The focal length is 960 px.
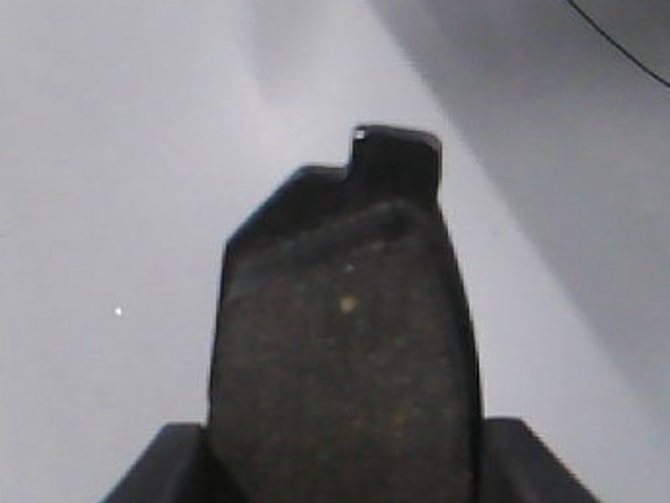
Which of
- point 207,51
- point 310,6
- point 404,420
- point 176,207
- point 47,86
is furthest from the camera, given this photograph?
point 310,6

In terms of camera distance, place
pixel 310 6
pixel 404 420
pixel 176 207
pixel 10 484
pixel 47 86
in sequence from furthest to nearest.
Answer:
pixel 310 6, pixel 47 86, pixel 176 207, pixel 10 484, pixel 404 420

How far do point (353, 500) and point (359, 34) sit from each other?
6.793 feet

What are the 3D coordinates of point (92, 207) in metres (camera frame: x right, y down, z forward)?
(-0.412, -0.075, 1.630)

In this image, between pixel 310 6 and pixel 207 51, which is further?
pixel 310 6

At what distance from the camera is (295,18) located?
214.3 centimetres

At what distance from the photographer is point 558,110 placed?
6.663ft

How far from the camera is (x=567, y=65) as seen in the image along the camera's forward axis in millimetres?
2161

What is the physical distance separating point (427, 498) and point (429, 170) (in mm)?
44

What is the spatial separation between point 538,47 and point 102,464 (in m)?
1.417

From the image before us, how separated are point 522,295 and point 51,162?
856 millimetres

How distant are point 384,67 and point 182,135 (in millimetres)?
503

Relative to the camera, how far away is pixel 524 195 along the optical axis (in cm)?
182.2

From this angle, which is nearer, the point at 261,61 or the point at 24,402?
the point at 24,402

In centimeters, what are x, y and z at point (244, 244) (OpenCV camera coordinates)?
(-1.3, -0.1, 13.4)

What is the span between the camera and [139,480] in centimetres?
11.8

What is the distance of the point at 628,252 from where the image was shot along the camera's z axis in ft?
5.731

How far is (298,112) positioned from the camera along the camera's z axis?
6.224 ft

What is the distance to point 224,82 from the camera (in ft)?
6.339

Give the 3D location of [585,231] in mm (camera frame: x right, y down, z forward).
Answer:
(463, -38, 1770)

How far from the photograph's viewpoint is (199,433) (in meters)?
0.132

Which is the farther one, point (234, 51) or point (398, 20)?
point (398, 20)

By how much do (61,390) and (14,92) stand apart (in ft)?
2.330
